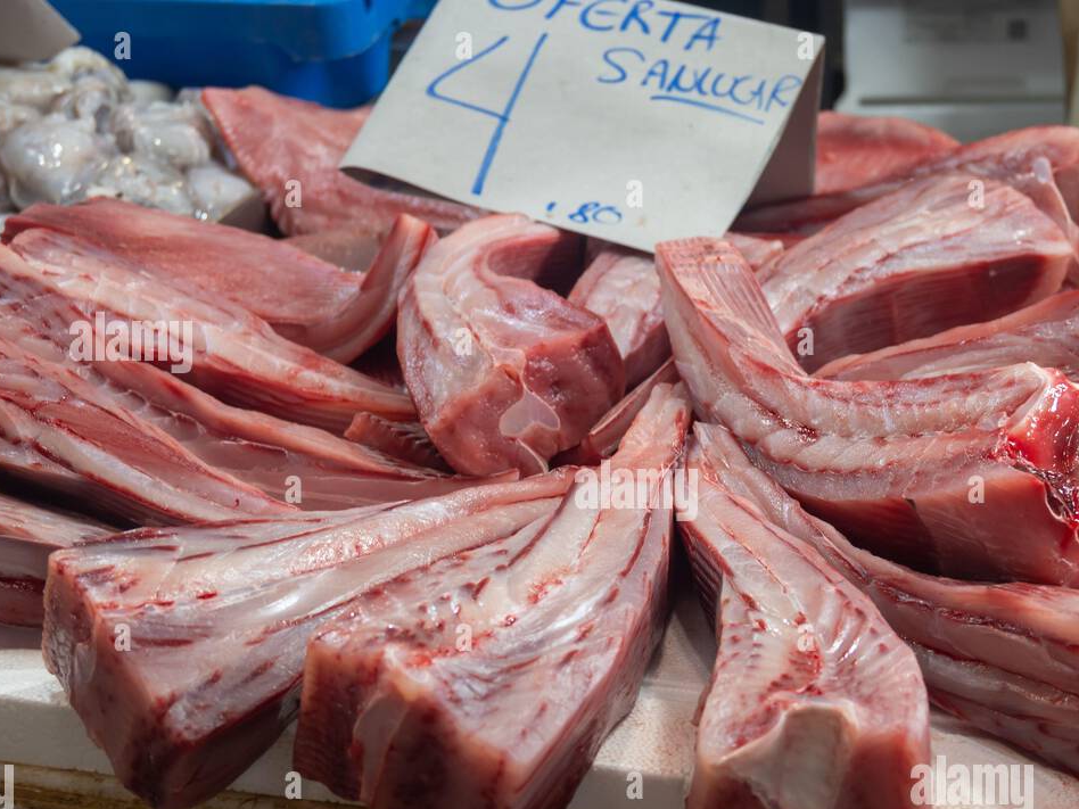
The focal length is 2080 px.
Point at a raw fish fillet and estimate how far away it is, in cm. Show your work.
Pixel: (236, 621)
Edge pixels: (75, 707), (563, 476)
Size in the image = sqrt((563 - 75)^2 + (707 - 476)^2) = 540 px
Real size: about 19.0 cm
Depth = focal length * real size / size in the image = 2080 * 19.0 / 540 = 73.2 cm
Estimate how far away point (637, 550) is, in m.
0.758
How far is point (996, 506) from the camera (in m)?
0.729
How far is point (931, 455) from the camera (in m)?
0.751
